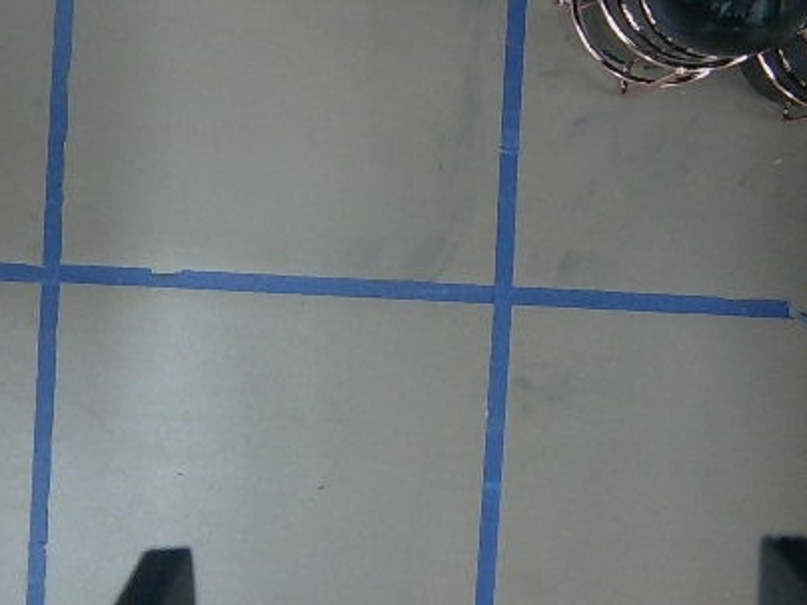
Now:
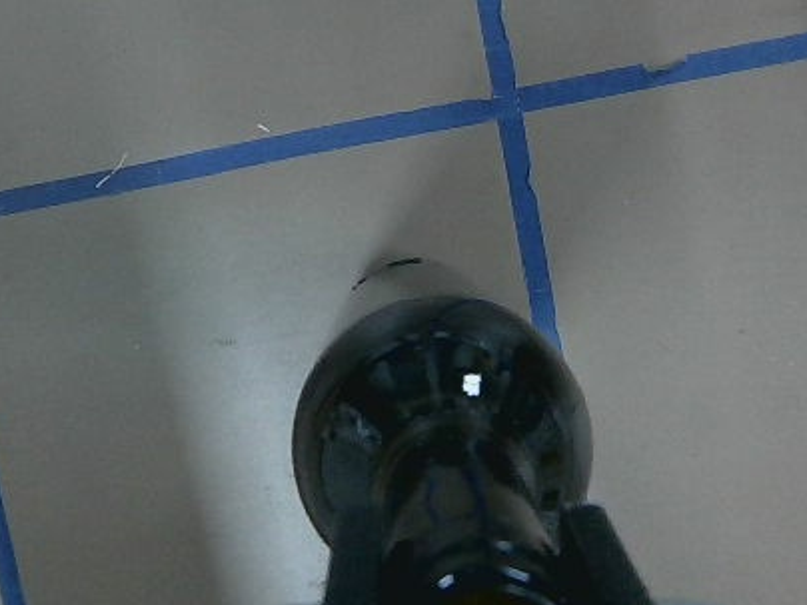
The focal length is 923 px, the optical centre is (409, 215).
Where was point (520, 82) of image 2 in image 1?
[63, 260]
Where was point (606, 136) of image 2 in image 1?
[113, 312]
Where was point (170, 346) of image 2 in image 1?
out of view
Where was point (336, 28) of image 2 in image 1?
out of view
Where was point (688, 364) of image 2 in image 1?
[136, 487]
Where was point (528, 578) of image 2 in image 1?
moved
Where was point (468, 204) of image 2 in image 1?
[7, 337]
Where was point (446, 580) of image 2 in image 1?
moved
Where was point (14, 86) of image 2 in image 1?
out of view
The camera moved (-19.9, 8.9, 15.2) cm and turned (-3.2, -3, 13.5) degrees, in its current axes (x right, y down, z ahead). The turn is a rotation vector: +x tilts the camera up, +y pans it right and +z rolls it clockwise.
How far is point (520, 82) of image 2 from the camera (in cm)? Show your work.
Match in image 1: (63, 260)
Lens distortion: small
Corrected for the turn = (63, 260) rotated by (3.2, 3, -13.5) degrees = (131, 281)
Parallax in x = 131 - 520 = -389 px
Pixels from centre = 131 - 409 = -278 px
Depth = (focal length * move right - pixels from centre * move ahead) / parallax = (923 * (-19.9) - (-278) * 15.2) / (-389) = (-18367.7 - (-4225.6)) / (-389) = -14142.1 / (-389) = 36.4 cm
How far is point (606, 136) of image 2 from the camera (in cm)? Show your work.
Match in image 1: (113, 312)
Lens distortion: small
Corrected for the turn = (113, 312) rotated by (3.2, 3, -13.5) degrees = (191, 319)
Parallax in x = 191 - 606 = -415 px
Pixels from centre = 191 - 409 = -218 px
Depth = (focal length * move right - pixels from centre * move ahead) / parallax = (923 * (-19.9) - (-218) * 15.2) / (-415) = (-18367.7 - (-3313.6)) / (-415) = -15054.1 / (-415) = 36.3 cm
